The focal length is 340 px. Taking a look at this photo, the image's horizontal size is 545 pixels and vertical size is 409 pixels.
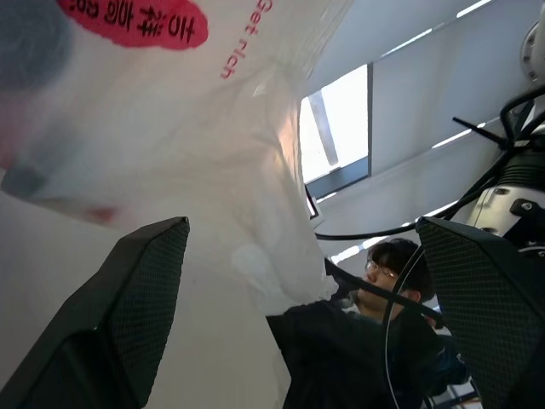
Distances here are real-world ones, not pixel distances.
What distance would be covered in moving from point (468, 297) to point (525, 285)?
0.016 meters

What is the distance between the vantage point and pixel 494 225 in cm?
23.6

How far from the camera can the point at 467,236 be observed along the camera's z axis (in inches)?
3.21

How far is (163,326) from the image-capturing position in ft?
0.262

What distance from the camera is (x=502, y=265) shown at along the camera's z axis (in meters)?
0.069

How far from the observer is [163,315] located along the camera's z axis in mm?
80

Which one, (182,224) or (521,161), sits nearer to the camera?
(182,224)

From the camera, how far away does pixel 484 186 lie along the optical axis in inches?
10.19

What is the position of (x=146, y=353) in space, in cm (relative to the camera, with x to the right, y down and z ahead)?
(-2.6, 3.1, 6.9)

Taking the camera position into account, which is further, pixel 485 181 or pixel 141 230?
pixel 485 181

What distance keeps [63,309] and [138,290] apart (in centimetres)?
1.4

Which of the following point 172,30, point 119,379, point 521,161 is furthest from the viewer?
point 521,161

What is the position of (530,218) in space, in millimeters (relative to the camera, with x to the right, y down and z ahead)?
(174, 8, 225)

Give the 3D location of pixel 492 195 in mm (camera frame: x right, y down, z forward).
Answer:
(162, -8, 245)

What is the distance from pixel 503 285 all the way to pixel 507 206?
206 mm

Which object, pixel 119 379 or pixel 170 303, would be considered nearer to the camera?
pixel 119 379

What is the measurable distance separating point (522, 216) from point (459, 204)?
49 mm

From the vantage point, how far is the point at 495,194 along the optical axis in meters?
0.244

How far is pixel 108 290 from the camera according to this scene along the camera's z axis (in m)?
0.064

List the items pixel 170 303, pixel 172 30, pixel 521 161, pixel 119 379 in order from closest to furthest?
pixel 119 379
pixel 170 303
pixel 172 30
pixel 521 161

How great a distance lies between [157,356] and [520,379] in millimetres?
74

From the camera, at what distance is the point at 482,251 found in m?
0.074
